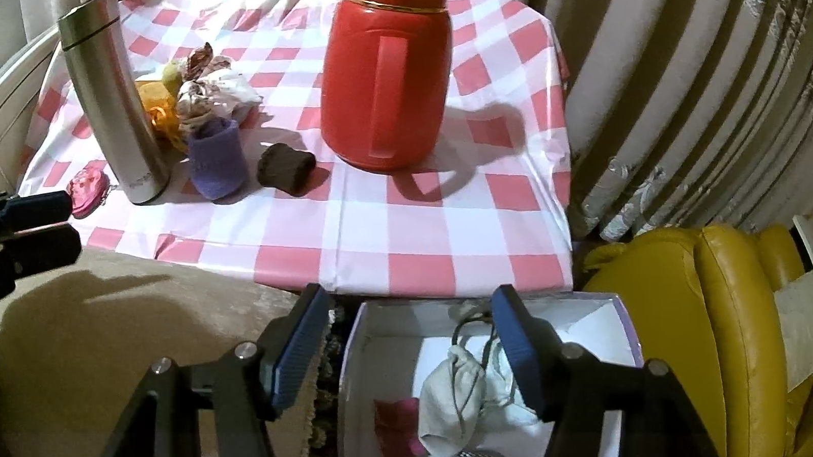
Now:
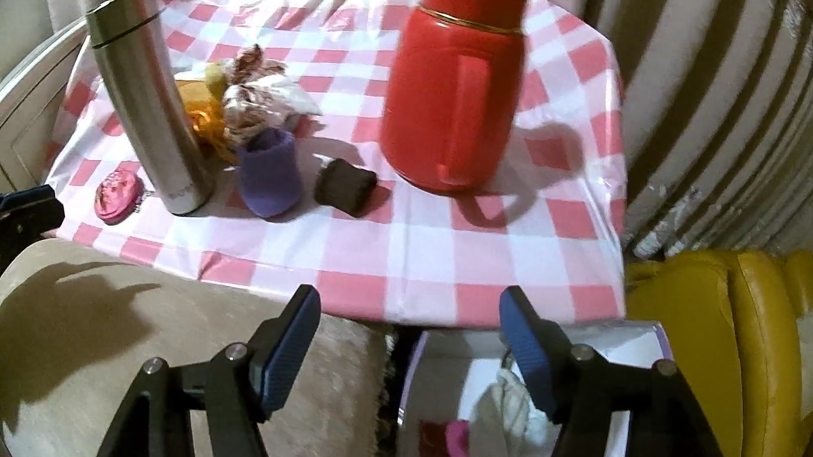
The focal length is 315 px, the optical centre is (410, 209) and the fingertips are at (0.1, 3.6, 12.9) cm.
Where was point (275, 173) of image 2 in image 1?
[221, 158]
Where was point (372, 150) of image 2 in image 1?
[314, 136]
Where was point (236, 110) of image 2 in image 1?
[187, 103]
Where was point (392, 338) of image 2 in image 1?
[335, 311]
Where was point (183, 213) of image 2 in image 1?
[142, 202]
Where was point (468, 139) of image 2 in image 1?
[390, 113]
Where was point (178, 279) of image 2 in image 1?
[144, 265]
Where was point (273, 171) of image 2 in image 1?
[219, 156]
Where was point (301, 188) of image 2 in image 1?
[247, 173]
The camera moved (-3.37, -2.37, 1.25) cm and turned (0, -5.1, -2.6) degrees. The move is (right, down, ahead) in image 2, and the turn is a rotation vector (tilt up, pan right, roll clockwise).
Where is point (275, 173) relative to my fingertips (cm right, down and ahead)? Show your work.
Match in image 1: (221, 158)
Lens distortion: too large to triangulate
Depth by eye ≈ 24.6 cm
Right of the camera ≈ -11.3 cm
Down from the camera ≈ -3.0 cm
Offset = (right, down, depth) - fingertips = (-11.3, -3.0, 24.6) - (0.1, 3.6, 12.9) = (-11.4, -6.6, 11.7) cm
Between the fingers? no
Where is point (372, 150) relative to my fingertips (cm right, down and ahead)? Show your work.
Match in image 1: (314, 136)
Lens distortion: too large to triangulate
Depth by eye ≈ 34.3 cm
Right of the camera = (x - centre x) × depth / focal length = (372 - 410) × 34.3 / 315 = -4.1 cm
Down from the camera = (y - centre y) × depth / focal length = (150 - 209) × 34.3 / 315 = -6.4 cm
Offset = (right, down, depth) - fingertips = (-4.1, -6.4, 34.3) - (0.1, 3.6, 12.9) = (-4.2, -10.0, 21.4) cm
Between the fingers? no
